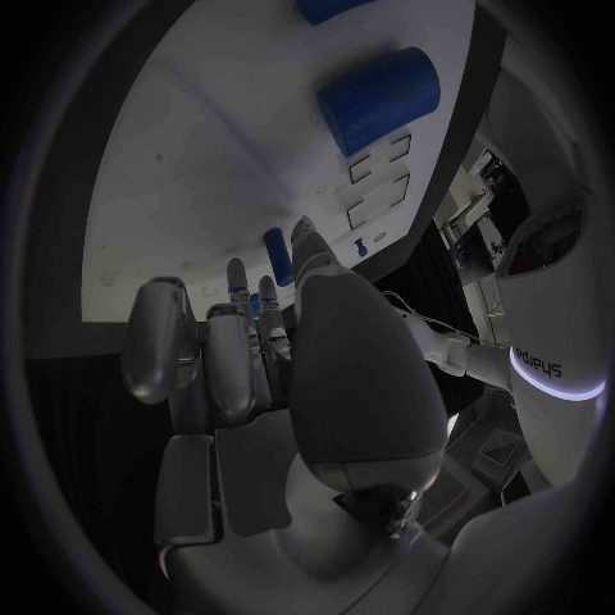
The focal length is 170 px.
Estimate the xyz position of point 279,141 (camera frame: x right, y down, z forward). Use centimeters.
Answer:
(-1.3, -7.7, 8.2)

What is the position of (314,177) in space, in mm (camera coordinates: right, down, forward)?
(9, -79, 117)

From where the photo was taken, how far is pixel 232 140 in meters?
0.06

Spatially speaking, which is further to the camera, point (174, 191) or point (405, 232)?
point (405, 232)

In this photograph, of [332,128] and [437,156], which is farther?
[437,156]

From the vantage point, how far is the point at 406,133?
0.09m

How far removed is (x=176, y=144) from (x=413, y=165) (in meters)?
0.20

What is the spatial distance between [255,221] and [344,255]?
0.620 ft

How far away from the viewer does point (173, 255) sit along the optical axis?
10.4 centimetres

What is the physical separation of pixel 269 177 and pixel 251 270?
10.6 cm

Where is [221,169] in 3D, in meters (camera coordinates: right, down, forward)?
(-0.043, -0.058, 0.074)

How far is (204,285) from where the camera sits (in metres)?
0.17

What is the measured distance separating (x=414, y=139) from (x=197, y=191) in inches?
6.66

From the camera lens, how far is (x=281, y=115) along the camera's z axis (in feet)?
0.23

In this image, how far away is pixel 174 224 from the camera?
84mm

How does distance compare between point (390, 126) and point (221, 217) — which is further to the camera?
point (221, 217)

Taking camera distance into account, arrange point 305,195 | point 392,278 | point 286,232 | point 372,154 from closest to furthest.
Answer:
point 372,154 < point 305,195 < point 286,232 < point 392,278

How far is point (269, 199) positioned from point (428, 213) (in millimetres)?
331

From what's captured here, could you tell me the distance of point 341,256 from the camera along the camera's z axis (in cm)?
28.0

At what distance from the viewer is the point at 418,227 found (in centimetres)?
32.5

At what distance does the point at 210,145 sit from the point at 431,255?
1.58 m

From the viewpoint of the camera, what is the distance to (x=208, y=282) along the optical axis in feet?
0.54

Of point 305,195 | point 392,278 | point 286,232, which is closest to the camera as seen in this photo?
point 305,195
